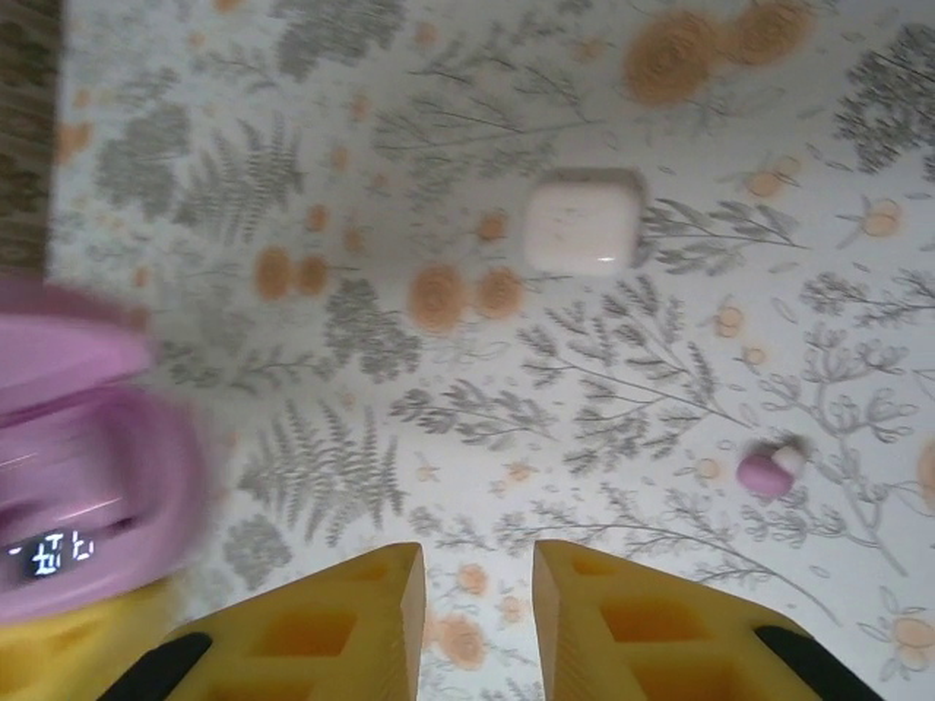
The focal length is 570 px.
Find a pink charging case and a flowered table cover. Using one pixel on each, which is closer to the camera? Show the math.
Pink charging case: pixel (102, 459), depth ≈ 10.1 cm
Flowered table cover: pixel (297, 178), depth ≈ 40.3 cm
Compare the depths: 10.1 < 40.3
Closer to the camera: pink charging case
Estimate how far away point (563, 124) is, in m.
0.300
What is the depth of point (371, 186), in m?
0.367
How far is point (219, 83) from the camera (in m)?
0.453
